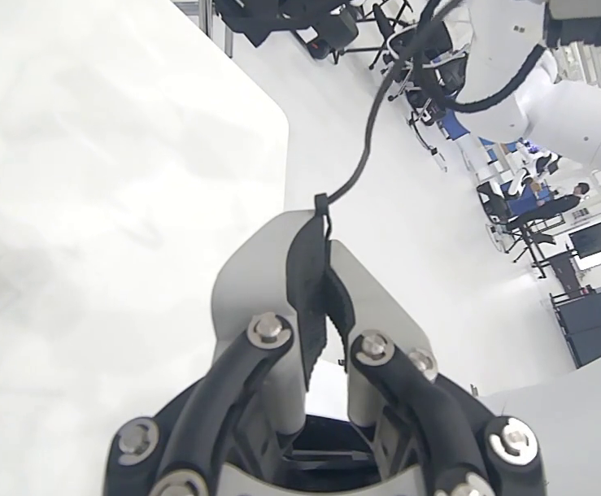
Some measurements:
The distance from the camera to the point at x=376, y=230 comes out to 2.73 m.
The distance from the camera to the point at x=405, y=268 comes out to 2.84 m.
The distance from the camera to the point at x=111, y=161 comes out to 0.35 m.
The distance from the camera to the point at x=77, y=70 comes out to 0.36 m.
